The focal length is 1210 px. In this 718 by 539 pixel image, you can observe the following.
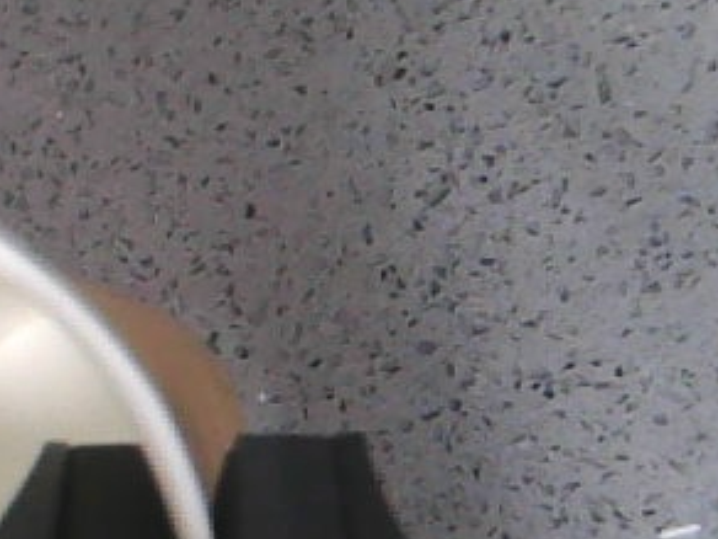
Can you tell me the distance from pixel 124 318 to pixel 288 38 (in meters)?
0.064

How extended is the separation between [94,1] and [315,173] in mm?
59

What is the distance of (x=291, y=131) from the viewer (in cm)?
23.6

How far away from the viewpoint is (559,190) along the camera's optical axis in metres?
0.228

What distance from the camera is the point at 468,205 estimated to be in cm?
23.0

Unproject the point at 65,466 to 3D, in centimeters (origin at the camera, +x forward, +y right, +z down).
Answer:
(10.1, -2.5, 1.7)

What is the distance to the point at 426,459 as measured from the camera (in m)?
0.230

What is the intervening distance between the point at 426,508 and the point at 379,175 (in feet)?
0.204

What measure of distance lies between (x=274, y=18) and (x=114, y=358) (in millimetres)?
152

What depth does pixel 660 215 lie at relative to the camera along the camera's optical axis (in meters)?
0.225

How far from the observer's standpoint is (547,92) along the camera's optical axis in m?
0.229

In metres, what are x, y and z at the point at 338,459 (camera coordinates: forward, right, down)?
(0.106, -0.002, 0.016)

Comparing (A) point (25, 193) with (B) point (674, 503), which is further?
(A) point (25, 193)

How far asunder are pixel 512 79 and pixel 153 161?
0.071 meters

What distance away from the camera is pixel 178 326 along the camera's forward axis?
0.757 ft

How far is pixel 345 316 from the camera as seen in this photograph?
23.3cm

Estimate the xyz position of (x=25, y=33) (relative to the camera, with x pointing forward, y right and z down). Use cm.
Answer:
(24.7, -6.9, -4.9)

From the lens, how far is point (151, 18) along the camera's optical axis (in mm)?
242

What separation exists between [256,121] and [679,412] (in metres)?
0.093
